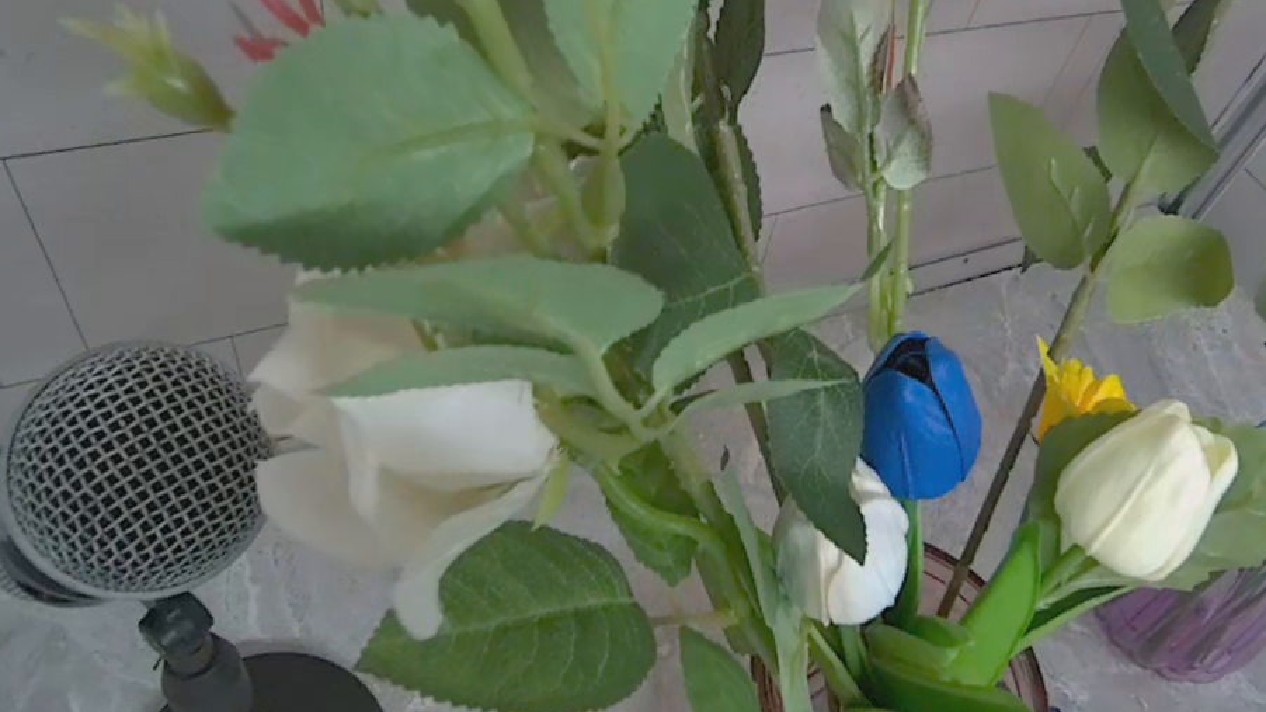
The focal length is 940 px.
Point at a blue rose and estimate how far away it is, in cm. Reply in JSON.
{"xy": [920, 433], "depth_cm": 23.0}
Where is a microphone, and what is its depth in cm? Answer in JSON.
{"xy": [134, 457], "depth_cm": 19.0}
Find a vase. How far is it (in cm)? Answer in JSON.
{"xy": [1182, 632], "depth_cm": 53.4}
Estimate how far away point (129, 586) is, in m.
0.194
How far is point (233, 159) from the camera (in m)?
0.109
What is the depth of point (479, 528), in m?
0.155
